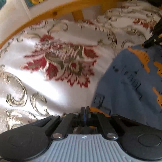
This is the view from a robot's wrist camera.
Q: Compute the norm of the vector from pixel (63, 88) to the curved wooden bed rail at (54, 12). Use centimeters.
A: 37.0 cm
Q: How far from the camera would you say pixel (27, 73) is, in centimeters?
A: 15.9 cm
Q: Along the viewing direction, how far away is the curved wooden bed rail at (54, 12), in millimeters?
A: 324 mm
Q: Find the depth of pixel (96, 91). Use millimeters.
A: 191 mm
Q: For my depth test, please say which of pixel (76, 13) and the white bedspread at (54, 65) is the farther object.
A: pixel (76, 13)
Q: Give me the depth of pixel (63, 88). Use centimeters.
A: 18.0 cm
